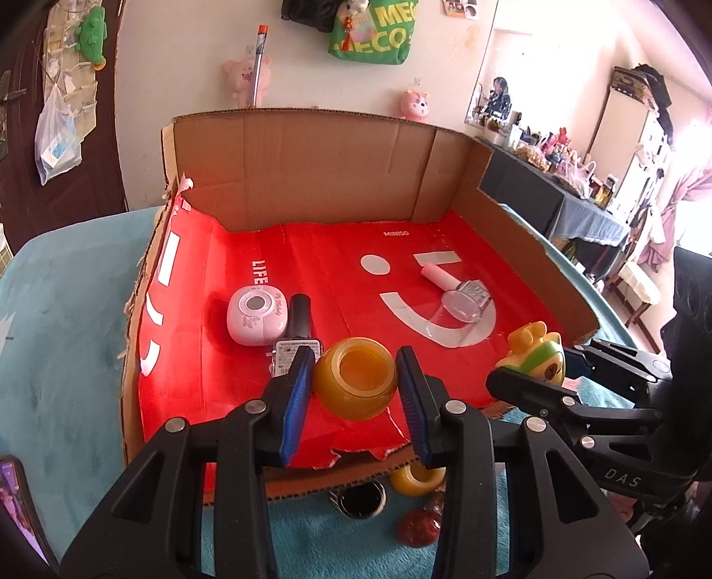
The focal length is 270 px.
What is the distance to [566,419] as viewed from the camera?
0.278 feet

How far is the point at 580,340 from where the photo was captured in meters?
0.188

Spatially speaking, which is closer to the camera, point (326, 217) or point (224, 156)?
point (224, 156)

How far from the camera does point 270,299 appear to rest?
0.640 ft

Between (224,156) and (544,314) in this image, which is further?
(544,314)

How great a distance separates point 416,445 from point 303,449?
91 millimetres

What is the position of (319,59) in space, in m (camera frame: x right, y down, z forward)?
(-0.143, -0.940, 0.854)

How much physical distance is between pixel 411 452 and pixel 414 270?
0.204 metres

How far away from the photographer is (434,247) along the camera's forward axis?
1.108 feet

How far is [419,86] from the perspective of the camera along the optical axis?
3.387 feet

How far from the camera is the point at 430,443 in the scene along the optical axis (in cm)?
6.6

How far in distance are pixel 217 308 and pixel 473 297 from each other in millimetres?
229

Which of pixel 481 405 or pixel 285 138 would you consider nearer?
pixel 481 405

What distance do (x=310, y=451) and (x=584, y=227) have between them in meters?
1.521

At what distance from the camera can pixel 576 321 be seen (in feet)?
0.690

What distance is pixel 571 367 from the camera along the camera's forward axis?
0.129 m

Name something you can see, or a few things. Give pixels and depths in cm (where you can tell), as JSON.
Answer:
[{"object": "red-lined cardboard box", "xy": [312, 250], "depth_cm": 27.9}, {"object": "yellow round jar", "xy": [354, 379], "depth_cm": 11.1}, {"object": "teal blanket", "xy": [66, 334]}, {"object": "dark round tin", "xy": [358, 498], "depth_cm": 11.1}, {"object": "dark nail polish bottle", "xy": [299, 338], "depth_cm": 18.2}, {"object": "pink round case", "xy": [256, 313], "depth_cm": 18.4}]

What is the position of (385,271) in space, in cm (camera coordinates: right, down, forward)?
(3.3, -1.3, 28.4)
